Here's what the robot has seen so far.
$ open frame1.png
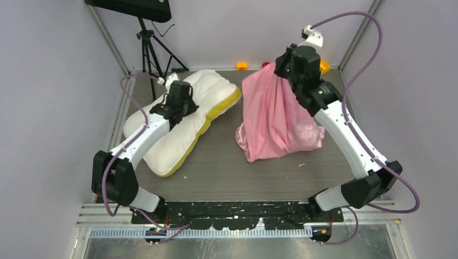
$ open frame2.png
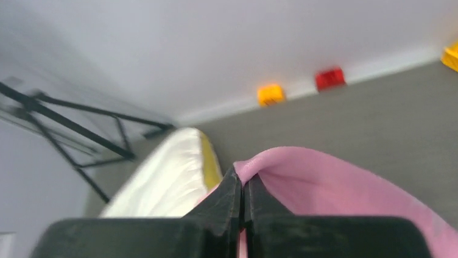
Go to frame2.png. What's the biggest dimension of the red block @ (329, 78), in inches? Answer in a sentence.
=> It's about 2.5 inches long.
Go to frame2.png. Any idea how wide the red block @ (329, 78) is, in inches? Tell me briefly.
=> Something like 1.7 inches.
